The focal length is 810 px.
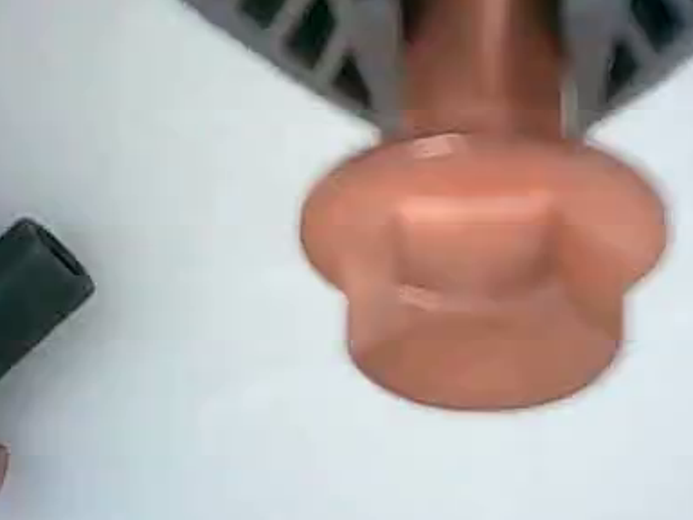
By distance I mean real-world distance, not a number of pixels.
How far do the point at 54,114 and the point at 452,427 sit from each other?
0.216 m

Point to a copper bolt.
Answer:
[481,274]

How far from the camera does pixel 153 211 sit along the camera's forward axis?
0.342 metres

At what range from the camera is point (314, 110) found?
36.0 cm

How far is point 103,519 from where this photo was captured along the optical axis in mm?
307

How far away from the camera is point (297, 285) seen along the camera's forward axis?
339 mm

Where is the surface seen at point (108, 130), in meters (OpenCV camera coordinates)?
(-0.104, -0.057, 0.350)

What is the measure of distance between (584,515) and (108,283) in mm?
211

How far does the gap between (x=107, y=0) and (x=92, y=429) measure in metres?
0.193

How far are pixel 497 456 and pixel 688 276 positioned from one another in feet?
0.362

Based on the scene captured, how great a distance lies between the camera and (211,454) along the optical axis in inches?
12.49

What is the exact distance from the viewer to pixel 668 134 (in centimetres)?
37.0

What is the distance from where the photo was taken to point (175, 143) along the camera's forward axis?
0.350 meters

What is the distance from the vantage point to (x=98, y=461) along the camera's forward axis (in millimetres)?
313

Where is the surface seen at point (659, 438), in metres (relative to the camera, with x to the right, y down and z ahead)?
(0.123, 0.071, 0.334)
